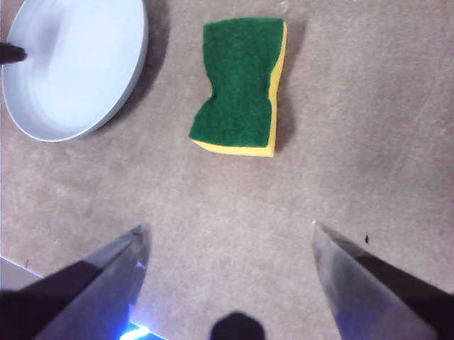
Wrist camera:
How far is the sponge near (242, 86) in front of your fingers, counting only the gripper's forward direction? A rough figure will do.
13 cm

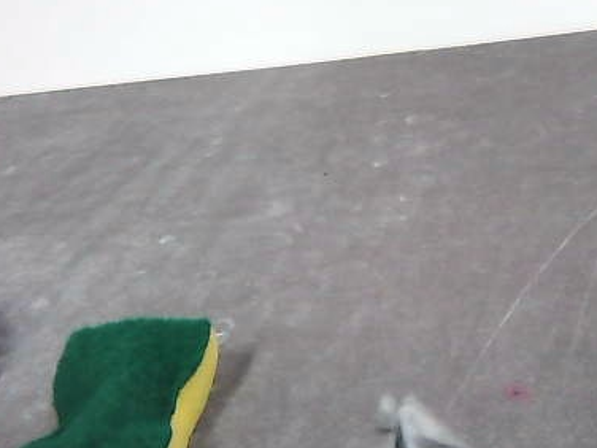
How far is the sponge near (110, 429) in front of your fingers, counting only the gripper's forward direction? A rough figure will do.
12 cm

